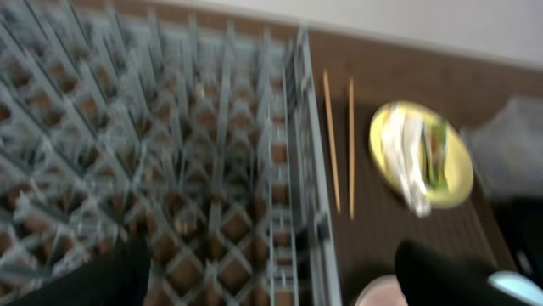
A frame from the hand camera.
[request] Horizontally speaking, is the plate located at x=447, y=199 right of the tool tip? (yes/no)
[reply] Yes
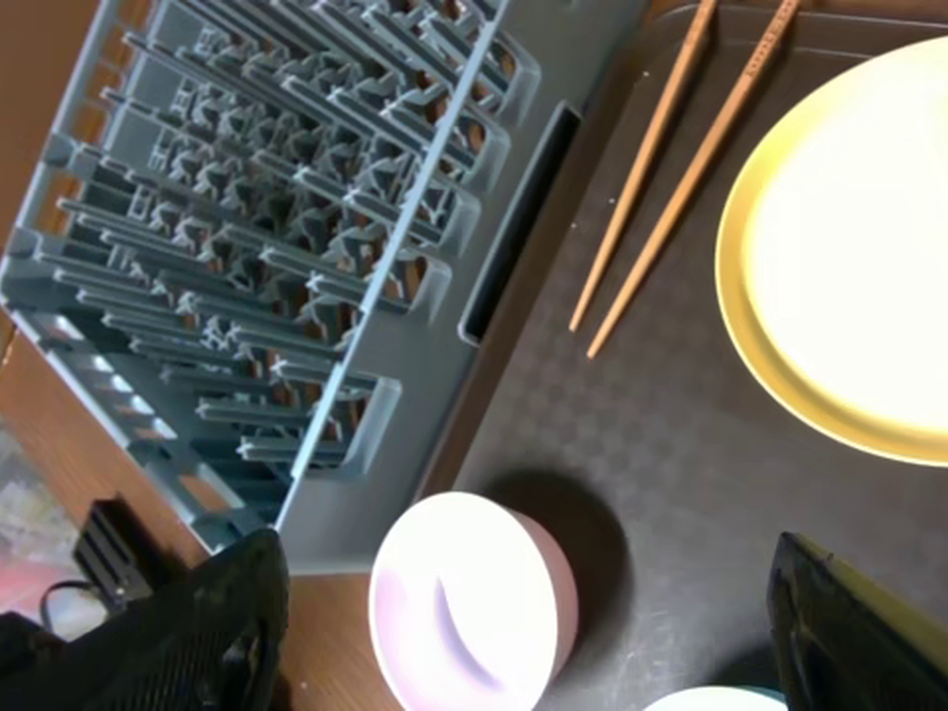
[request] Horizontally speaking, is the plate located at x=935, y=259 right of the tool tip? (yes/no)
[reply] Yes
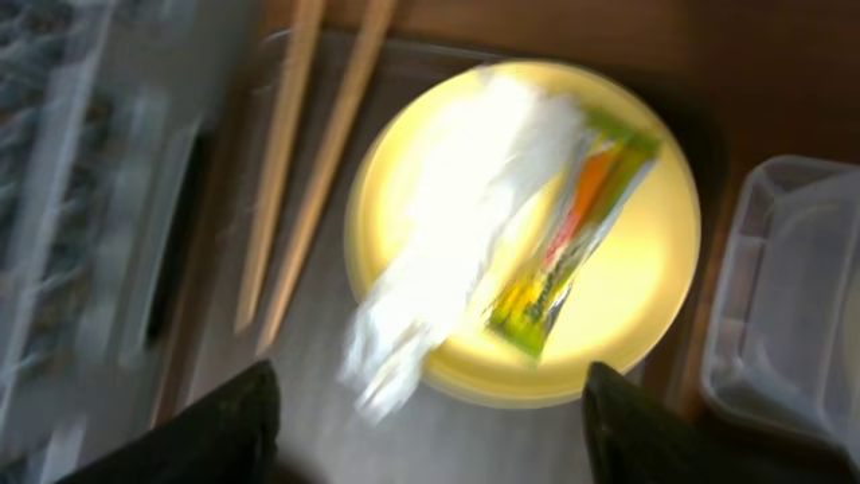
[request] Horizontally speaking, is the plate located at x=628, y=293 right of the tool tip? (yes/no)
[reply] Yes
